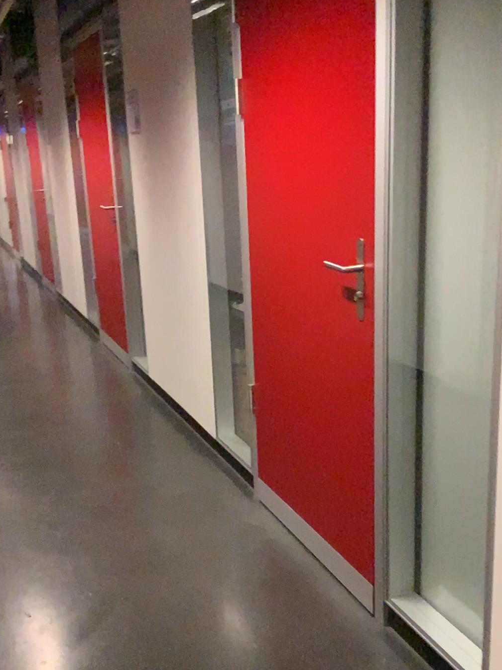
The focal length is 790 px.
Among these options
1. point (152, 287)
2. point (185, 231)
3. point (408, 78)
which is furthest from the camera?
point (152, 287)

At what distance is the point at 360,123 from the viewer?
209 cm

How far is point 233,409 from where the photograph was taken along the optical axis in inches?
140

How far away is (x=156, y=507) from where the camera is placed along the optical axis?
10.5ft

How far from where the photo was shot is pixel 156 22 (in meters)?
3.86

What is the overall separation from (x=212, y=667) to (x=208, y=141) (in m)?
2.10

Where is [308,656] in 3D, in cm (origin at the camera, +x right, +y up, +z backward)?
(16, -90, -219)

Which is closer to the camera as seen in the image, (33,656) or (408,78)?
(408,78)

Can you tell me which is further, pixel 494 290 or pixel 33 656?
pixel 33 656

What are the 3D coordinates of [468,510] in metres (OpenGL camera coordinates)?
(0.56, -0.45, -2.02)

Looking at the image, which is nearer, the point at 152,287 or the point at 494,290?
the point at 494,290

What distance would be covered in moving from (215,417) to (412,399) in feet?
5.64

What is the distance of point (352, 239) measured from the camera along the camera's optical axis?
2.22 m

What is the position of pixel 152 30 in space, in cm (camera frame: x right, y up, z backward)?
(-48, 149, -393)

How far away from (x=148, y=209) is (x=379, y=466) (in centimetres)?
248

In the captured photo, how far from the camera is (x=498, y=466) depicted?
1689 mm

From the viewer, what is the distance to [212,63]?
10.5ft

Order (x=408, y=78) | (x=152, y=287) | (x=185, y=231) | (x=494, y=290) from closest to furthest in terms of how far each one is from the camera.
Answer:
(x=494, y=290)
(x=408, y=78)
(x=185, y=231)
(x=152, y=287)

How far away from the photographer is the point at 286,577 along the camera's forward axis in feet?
8.60

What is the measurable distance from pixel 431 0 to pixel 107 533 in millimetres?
2113

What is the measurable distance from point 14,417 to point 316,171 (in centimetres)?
262

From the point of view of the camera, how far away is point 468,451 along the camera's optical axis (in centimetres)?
199

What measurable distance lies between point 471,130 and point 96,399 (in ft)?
10.6
